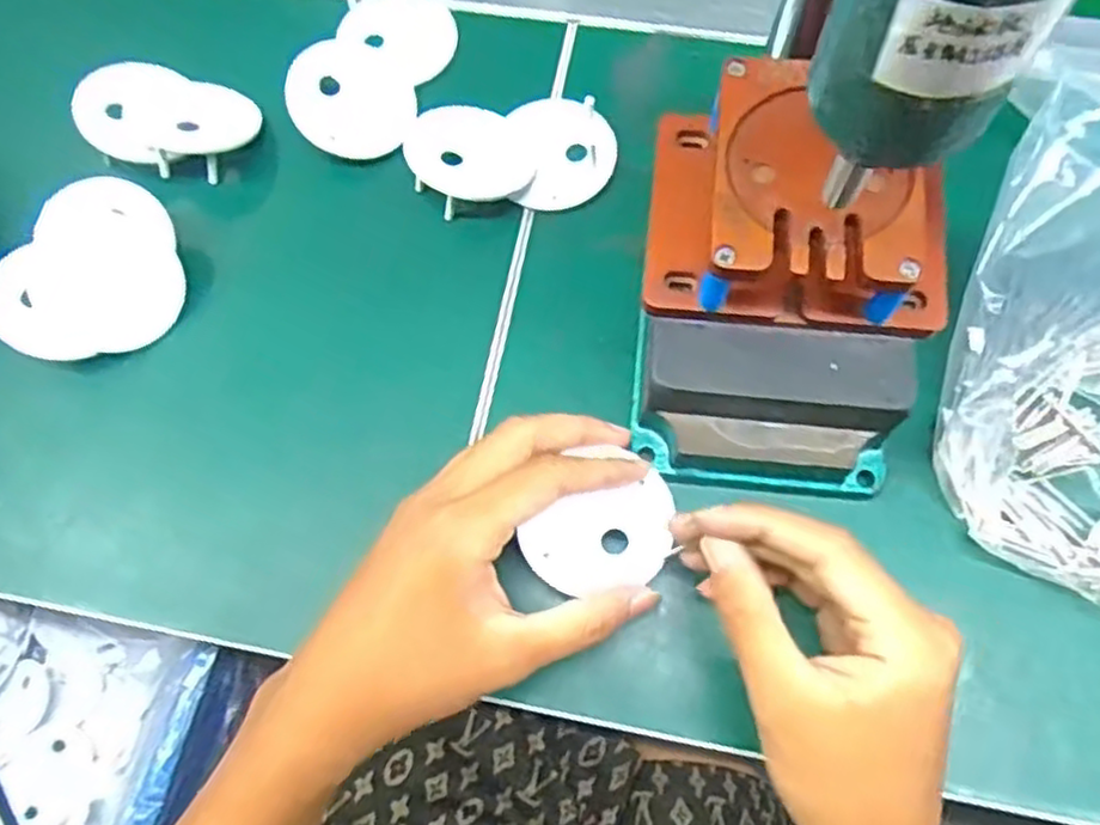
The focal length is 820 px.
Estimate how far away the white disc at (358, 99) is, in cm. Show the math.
Edge pixels: (284, 99), (417, 100)
Real size ≈ 6.7 cm
Size in pixels = √((417 − 284)² + (100 − 99)²) = 133 px
Distance from the camera = focal length × real size / size in pixels = 820 × 6.7 / 133 = 41.3 cm
